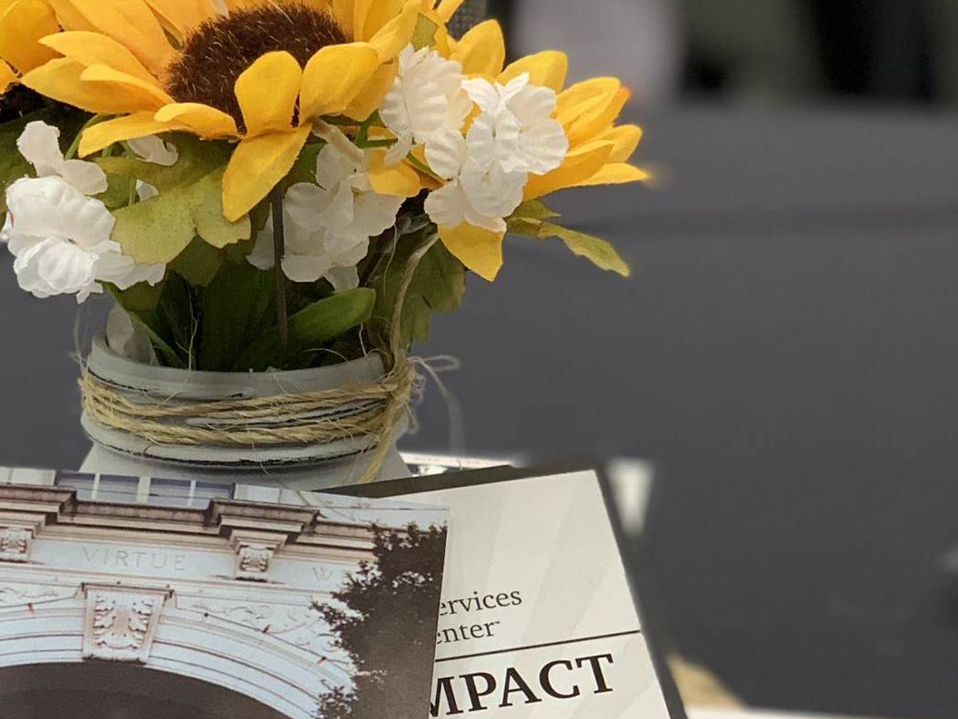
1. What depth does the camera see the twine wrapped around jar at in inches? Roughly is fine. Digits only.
25
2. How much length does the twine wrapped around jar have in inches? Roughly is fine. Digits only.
3
